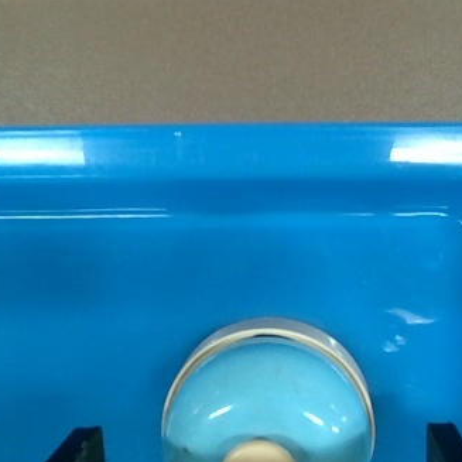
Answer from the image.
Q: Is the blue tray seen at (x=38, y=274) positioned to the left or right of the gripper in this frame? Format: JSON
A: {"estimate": "left"}
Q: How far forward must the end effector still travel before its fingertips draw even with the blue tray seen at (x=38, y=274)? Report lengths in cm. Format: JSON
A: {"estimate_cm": 1.4}
